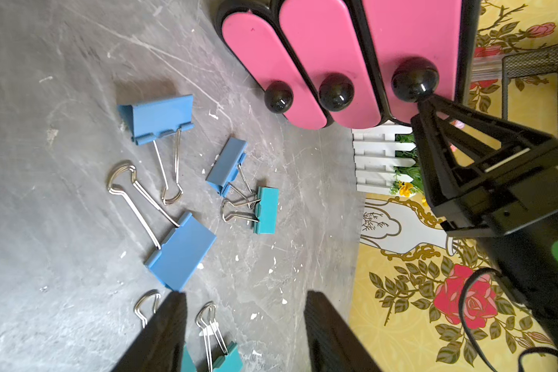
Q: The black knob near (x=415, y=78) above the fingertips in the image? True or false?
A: True.
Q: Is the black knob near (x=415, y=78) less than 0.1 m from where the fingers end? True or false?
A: False.
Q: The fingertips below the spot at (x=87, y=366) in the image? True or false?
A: False.
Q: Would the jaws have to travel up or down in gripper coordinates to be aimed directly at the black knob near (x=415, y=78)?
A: Up.
